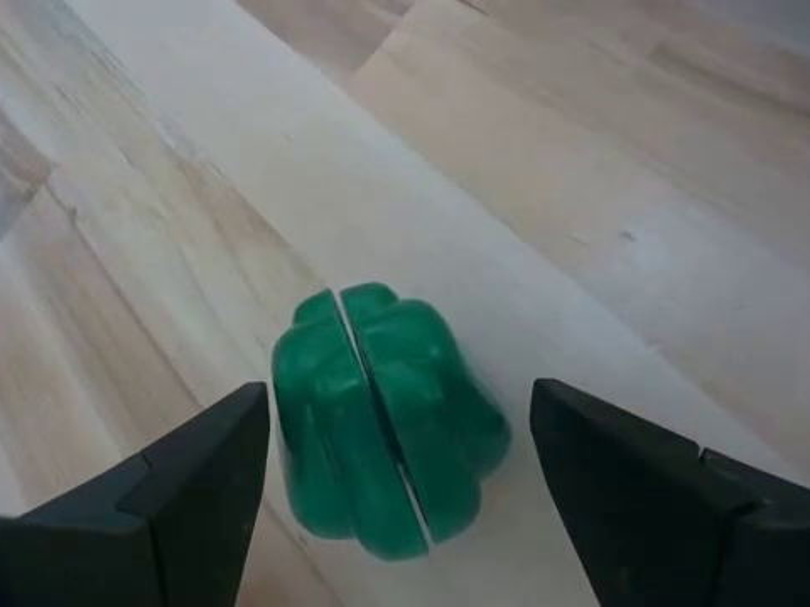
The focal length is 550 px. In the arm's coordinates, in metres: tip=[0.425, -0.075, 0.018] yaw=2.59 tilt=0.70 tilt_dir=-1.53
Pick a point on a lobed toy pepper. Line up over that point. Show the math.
Lobed toy pepper: at (388, 420)
Going straight down, the gripper lands at: (403, 400)
Error right in the picture ≈ 0.003 m
Error up in the picture ≈ -0.004 m
Picture right, in the arm's axes = (cos(yaw), sin(yaw)) = (cos(2.59), sin(2.59)) = (-0.852, 0.524)
Picture up, in the arm's axes = (-sin(yaw), cos(yaw)) = (-0.524, -0.852)
Move = error right × picture right + error up × picture up = 0.003 × (-0.852, 0.524) + (-0.004) × (-0.524, -0.852) = (0.000, 0.005) m
Target = tip + move = (0.425, -0.075) + (0.000, 0.005) = (0.425, -0.070) m
Length of the move = √(0.000² + 0.005²) = 0.005 m
Already lined up (within 0.02 m)? 0.005 < 0.02, so yes
